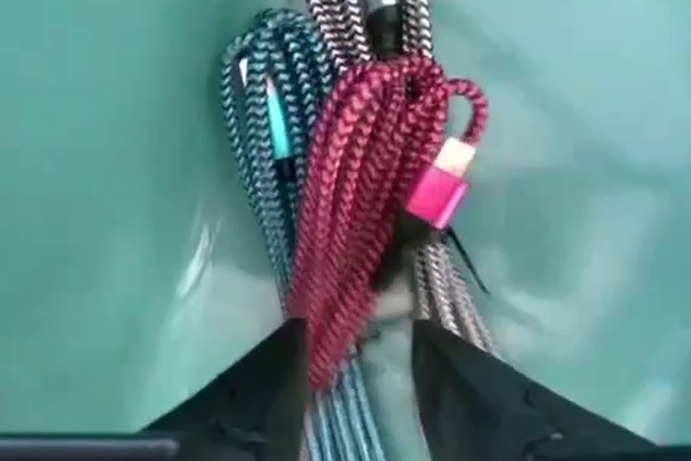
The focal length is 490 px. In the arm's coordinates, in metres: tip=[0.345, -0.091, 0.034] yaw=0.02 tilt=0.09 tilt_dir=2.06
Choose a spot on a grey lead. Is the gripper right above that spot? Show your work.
Grey lead: at (437, 286)
Where the gripper would land: (357, 331)
Gap right in the image ≈ 0.019 m
Gap up in the image ≈ 0.011 m
Image right, in the arm's axes = (cos(yaw), sin(yaw)) = (cos(0.02), sin(0.02)) = (1.000, 0.020)
Image up, in the arm's axes = (-sin(yaw), cos(yaw)) = (-0.020, 1.000)
Move = gap right × image right + gap up × image up = 0.019 × (1.000, 0.020) + 0.011 × (-0.020, 1.000) = (0.019, 0.011) m
Target = tip + move = (0.345, -0.091) + (0.019, 0.011) = (0.364, -0.080) m
Length of the move = √(0.019² + 0.011²) = 0.022 m
Lined up (within 0.02 m)? 0.022 ≥ 0.02, so no
